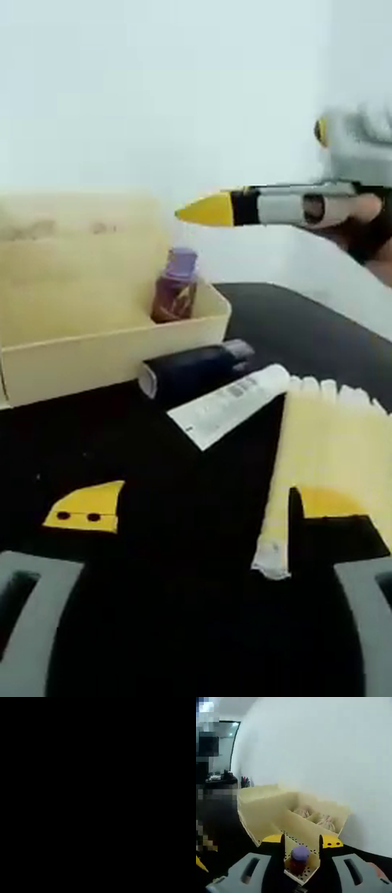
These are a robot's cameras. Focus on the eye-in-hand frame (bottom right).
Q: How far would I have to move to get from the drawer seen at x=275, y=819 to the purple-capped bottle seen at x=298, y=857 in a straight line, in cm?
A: 18.8
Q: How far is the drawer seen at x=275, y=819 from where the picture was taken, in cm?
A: 29.4
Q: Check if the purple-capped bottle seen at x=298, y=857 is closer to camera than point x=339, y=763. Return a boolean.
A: true
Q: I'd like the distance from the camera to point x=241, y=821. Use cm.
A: 31.6
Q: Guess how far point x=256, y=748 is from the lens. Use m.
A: 0.606
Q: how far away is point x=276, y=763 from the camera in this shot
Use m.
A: 0.428
